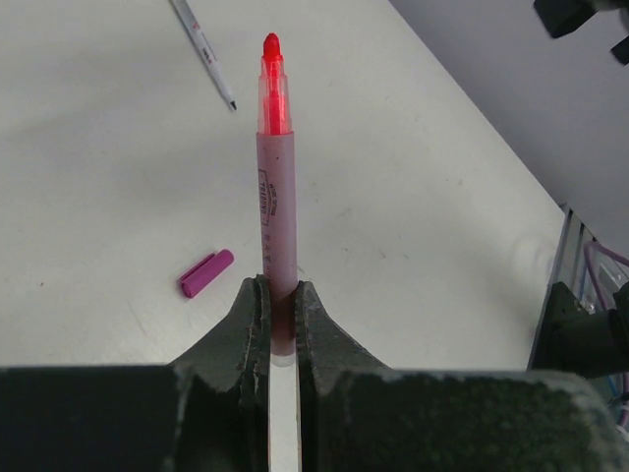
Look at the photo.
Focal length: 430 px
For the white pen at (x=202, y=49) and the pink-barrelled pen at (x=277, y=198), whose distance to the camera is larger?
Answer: The white pen.
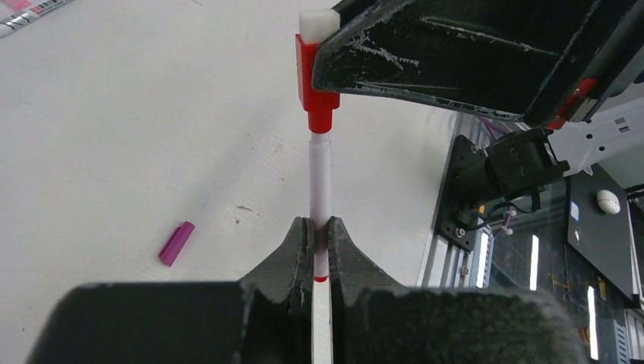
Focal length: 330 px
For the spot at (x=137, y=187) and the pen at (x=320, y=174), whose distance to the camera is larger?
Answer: The spot at (x=137, y=187).
